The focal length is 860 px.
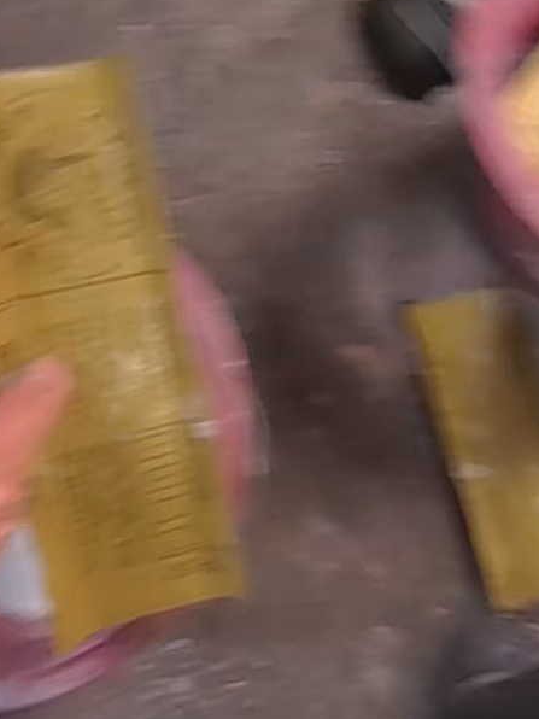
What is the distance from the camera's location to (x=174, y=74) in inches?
27.82

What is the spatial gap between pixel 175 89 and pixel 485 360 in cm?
33.4

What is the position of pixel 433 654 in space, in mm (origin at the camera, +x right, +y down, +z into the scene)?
(117, 210, 618)

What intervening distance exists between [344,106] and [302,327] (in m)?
0.181

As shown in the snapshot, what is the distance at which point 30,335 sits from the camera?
331 millimetres

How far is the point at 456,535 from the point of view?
62.5 cm

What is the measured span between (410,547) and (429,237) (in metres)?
0.235

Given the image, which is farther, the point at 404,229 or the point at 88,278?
the point at 404,229

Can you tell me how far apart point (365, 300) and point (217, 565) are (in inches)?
13.03

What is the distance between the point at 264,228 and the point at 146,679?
35.3 cm

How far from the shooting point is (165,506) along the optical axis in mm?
365

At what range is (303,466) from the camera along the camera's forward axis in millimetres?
649

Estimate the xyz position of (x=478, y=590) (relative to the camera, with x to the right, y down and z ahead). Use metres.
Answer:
(0.150, 0.165, 0.617)

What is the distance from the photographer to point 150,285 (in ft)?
1.138

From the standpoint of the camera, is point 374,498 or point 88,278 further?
point 374,498

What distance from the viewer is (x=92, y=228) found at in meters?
0.338

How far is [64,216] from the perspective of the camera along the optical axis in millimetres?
333

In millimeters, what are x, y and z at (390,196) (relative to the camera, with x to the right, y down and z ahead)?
(95, -128, 667)

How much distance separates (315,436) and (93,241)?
344 millimetres

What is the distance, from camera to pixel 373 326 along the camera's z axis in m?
0.656
